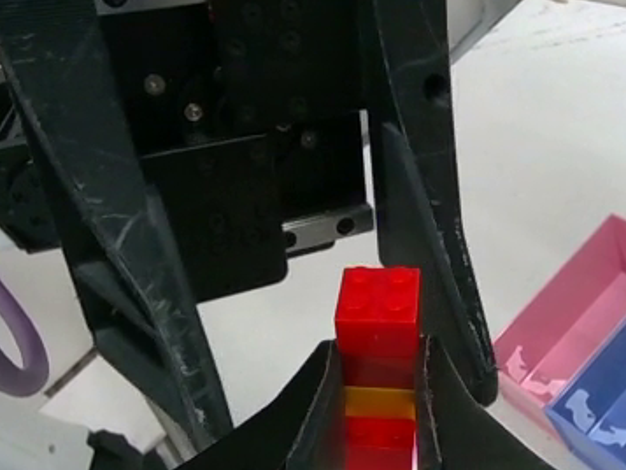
Measured in 3D, the distance from the surface at <342, 390> to the surface at <376, 293> is 0.8 inches.
Of the surface at <195, 467> and the surface at <376, 293>, the lower depth value goes to the surface at <195, 467>.
Compared with the surface at <423, 135>, the surface at <18, 463> is farther from the lens by 13.4 inches.
When the surface at <362, 293> and the surface at <581, 213> are compared by camera distance, the farther is the surface at <581, 213>.
The estimated depth of the surface at <342, 390> from the camera is 5.0 inches.
distance from the surface at <362, 293> to the surface at <581, 213> is roughly 22.5 inches
